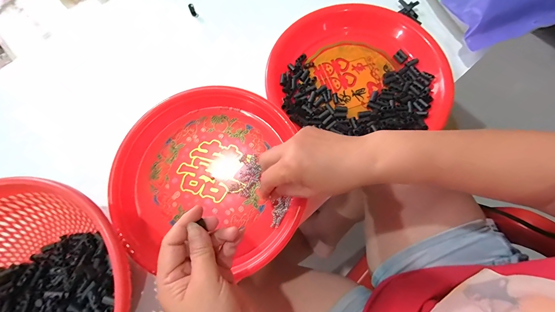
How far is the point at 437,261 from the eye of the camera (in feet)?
1.180

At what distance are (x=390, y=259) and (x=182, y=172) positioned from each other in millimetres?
346

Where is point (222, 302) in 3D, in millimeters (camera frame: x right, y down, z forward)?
(-43, 116, 198)

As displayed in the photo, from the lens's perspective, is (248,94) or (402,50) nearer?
(248,94)

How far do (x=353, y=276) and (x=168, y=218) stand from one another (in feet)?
2.095

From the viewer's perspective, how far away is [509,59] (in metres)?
0.984

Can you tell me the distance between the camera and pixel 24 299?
0.939ft

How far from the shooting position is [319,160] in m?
0.240

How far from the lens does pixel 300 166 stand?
23.9 centimetres

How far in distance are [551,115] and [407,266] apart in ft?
3.877

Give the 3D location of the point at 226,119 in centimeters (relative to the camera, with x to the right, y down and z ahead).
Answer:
(-7.7, -5.4, 37.1)

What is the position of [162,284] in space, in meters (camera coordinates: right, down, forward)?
(-0.097, 0.108, 0.210)

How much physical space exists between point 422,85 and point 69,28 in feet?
2.042

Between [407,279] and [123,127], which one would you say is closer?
[407,279]

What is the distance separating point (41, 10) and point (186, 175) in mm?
483

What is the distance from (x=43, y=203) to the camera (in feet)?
0.990

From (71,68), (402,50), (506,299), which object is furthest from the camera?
(71,68)

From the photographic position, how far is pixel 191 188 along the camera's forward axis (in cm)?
34.3

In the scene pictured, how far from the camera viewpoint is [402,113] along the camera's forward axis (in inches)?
13.76

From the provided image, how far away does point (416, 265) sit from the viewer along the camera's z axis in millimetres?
372

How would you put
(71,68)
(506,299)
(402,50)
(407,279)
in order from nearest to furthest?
(506,299) < (407,279) < (402,50) < (71,68)

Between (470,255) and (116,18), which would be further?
(116,18)

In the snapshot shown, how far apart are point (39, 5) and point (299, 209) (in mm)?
643
